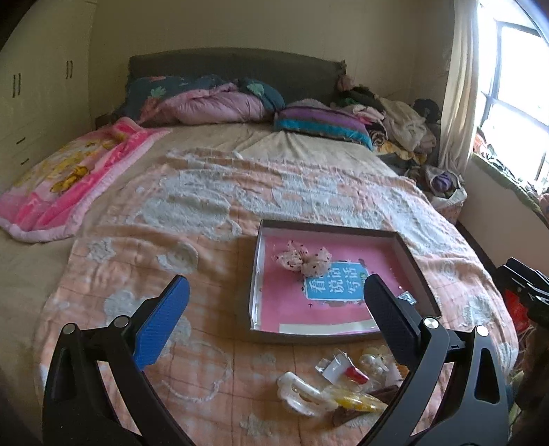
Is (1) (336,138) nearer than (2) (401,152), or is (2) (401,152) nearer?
(1) (336,138)

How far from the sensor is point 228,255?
1.194ft

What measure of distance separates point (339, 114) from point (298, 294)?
1.185 metres

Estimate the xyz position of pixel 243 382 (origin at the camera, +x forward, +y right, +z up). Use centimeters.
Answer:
(20.1, -3.6, -18.9)

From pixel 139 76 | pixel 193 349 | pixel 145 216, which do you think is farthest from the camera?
pixel 139 76

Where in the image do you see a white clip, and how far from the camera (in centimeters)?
[300, 394], 18.1 centimeters

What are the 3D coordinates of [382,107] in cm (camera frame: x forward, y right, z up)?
(154.0, 96.3, 102.0)

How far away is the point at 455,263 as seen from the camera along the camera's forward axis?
1.270ft

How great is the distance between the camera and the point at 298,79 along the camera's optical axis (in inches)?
65.06

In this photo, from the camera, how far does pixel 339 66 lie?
1623mm

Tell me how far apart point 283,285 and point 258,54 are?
2.075 m

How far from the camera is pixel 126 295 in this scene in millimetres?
262

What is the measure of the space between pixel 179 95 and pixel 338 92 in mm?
1438

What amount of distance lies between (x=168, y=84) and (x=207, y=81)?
0.247 meters

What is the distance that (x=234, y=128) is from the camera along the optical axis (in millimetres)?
1121

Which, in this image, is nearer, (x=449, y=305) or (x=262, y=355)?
(x=262, y=355)

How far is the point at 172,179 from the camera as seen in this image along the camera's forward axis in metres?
0.555

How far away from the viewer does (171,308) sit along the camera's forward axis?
0.087m
